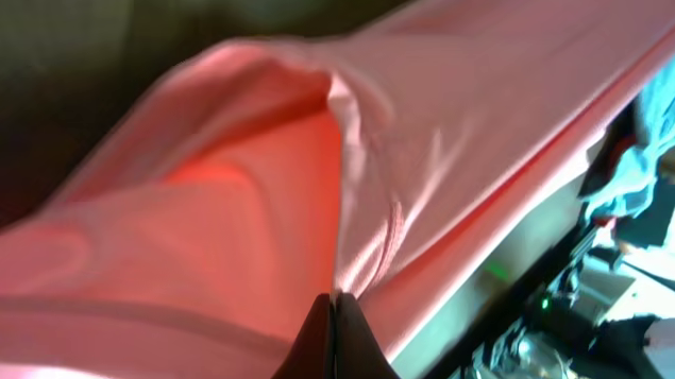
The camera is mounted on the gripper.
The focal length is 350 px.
> Given the spot at (318,306) and the spot at (255,166), return the one farther from the camera.
the spot at (255,166)
> is the spot at (259,173) behind the spot at (19,145) depth-wise
Return a boolean.
true
> Checking: how far is the spot at (127,90) from my camera right now? [mm]
124 mm
